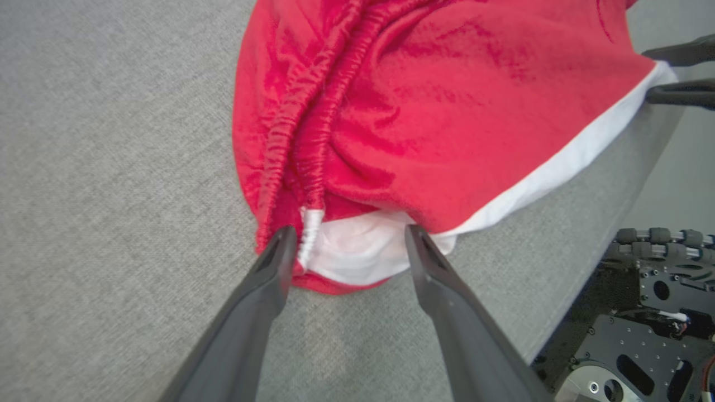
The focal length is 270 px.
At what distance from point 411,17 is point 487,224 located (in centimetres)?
9.5

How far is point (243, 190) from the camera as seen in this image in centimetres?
11.4

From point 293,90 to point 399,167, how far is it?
51mm

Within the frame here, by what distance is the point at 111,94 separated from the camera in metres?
0.123

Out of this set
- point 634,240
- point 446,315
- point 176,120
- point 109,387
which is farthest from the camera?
point 634,240

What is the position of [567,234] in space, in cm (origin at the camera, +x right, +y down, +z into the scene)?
(11.1, 2.1, 14.3)

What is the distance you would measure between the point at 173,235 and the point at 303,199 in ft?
0.175

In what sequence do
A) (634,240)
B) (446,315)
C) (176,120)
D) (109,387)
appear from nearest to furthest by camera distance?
(446,315) < (109,387) < (176,120) < (634,240)

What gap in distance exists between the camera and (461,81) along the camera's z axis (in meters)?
0.129

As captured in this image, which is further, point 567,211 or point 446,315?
point 567,211

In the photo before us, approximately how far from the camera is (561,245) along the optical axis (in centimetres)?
14.1

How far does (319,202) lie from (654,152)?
0.705 feet

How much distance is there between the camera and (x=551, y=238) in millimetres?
140

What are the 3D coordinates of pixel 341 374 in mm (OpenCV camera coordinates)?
(-6, 70, 106)

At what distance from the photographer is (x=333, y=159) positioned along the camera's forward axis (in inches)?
4.41

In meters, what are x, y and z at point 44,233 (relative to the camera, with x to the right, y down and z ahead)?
(-0.124, 0.016, 0.104)

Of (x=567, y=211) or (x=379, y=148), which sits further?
(x=567, y=211)

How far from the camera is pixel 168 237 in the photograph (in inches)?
4.26

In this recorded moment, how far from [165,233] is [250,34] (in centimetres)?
9.4

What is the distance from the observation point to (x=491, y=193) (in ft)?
0.365

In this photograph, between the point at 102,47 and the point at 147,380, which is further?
the point at 102,47

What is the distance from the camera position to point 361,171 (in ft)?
0.356

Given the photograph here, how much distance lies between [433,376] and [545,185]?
0.318 feet
